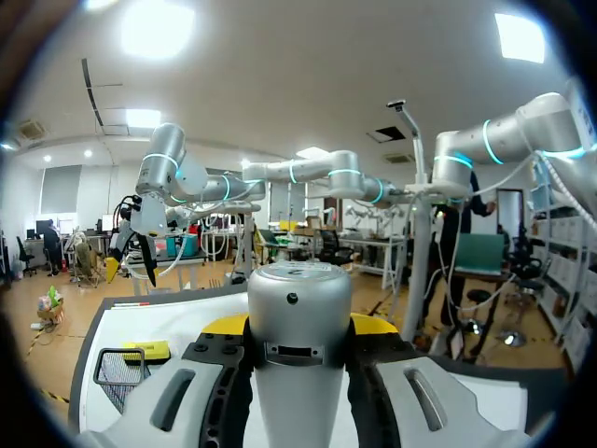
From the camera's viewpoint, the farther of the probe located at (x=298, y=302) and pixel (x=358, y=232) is pixel (x=358, y=232).
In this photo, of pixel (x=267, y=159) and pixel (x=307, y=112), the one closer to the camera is pixel (x=307, y=112).
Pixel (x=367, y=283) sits 10.5 ft from the camera.
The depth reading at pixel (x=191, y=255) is 4.6 ft.
